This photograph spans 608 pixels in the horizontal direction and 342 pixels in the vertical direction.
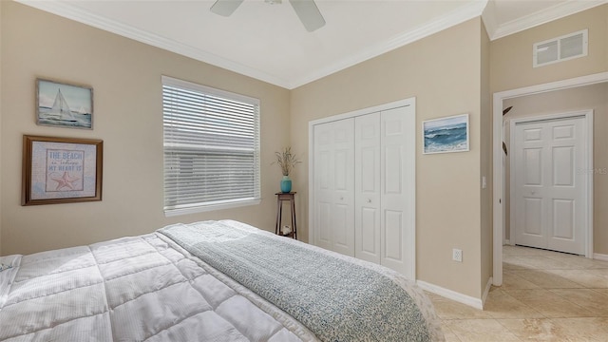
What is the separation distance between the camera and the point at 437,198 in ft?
7.84

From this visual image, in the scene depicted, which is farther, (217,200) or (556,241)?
(556,241)

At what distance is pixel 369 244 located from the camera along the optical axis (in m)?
2.96

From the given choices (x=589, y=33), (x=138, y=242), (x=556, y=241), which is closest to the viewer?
(x=138, y=242)

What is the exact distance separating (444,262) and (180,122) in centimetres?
316

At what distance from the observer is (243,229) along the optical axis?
1.94 meters

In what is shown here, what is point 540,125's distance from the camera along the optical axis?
3.74 metres

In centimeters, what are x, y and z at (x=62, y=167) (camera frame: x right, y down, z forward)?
(-206, -3, 206)

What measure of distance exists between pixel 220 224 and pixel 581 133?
16.2 ft

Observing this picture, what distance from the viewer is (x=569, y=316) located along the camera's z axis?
2.00m

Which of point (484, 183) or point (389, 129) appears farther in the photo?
point (389, 129)

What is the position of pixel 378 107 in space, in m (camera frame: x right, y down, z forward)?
(0.87, -0.74, 2.84)

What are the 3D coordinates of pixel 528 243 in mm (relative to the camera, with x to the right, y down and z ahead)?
(3601, 1165, 3877)

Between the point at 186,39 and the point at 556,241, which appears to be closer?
the point at 186,39

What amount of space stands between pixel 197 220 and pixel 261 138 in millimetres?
1419

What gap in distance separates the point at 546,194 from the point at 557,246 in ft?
2.57

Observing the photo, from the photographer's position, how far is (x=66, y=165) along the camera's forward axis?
6.81ft

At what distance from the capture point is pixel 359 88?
3021 millimetres

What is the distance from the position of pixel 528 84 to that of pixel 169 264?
3371 millimetres

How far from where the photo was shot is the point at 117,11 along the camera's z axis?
2.18m

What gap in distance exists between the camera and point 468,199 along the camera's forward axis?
7.21 feet

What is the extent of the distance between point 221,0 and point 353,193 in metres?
2.38

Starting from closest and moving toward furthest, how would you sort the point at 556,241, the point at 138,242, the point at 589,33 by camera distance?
the point at 138,242 < the point at 589,33 < the point at 556,241
